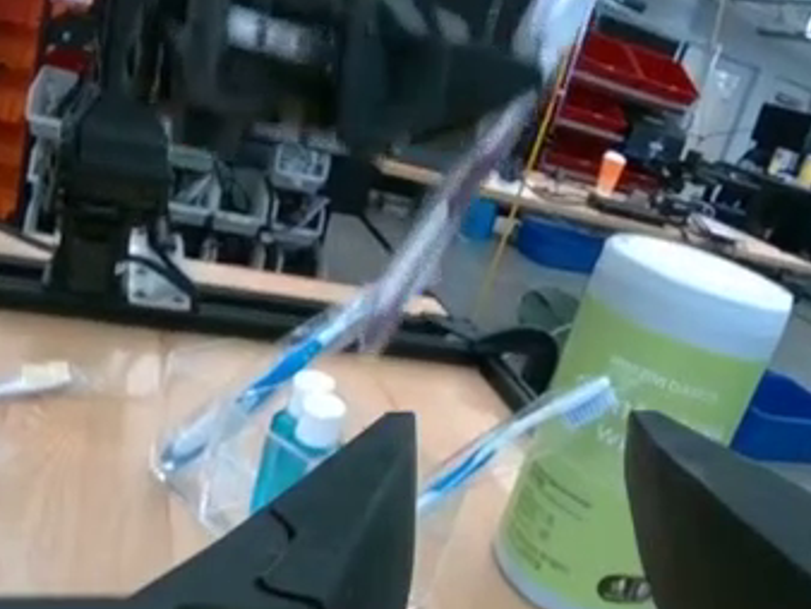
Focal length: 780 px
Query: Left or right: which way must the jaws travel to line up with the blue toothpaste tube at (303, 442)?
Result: left
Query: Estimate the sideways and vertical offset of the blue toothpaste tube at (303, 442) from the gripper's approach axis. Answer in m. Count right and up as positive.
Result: [-0.085, -0.151]
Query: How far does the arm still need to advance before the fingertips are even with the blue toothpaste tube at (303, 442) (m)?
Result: 0.256
